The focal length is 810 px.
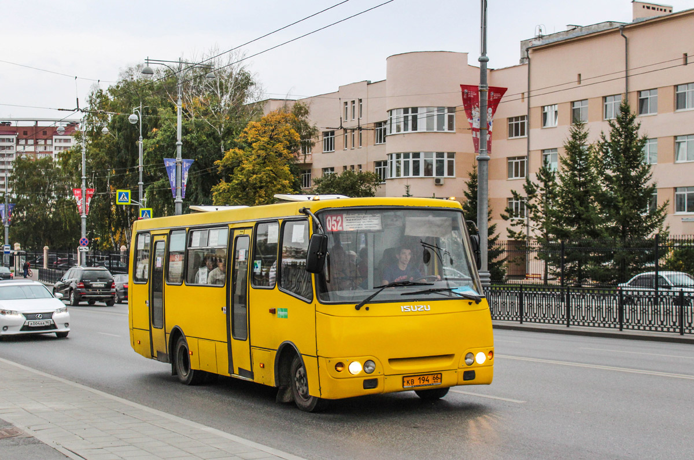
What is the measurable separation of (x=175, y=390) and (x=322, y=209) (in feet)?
14.2

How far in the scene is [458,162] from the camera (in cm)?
5572

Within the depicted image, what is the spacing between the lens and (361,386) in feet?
27.7

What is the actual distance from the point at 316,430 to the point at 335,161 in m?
60.0

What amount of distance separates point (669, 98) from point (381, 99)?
22.8 m

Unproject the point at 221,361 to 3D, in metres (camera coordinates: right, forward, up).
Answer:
(-1.70, 10.98, -1.77)

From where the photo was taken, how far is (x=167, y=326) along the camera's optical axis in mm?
12789

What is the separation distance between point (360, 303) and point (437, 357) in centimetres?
108

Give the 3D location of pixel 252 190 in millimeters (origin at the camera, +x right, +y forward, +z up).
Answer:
(-6143, 52875, 2555)

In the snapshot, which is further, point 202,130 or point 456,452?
point 202,130

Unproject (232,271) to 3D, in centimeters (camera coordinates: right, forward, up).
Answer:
(-152, 1079, -54)

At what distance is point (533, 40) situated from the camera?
6381 centimetres

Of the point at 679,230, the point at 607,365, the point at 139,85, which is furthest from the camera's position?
the point at 139,85

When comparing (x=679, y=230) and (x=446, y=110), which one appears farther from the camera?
(x=446, y=110)

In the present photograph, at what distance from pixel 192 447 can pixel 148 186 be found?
5659 cm

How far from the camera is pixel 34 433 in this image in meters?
7.76

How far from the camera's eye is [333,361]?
840 cm

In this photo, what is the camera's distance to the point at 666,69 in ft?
148

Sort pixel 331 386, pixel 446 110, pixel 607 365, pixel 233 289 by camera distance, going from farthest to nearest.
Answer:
pixel 446 110, pixel 607 365, pixel 233 289, pixel 331 386

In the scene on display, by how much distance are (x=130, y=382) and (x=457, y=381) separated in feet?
19.5

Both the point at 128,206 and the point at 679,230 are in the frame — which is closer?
the point at 679,230

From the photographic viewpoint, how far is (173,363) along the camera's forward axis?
1266 centimetres

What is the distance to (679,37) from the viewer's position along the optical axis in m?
44.4
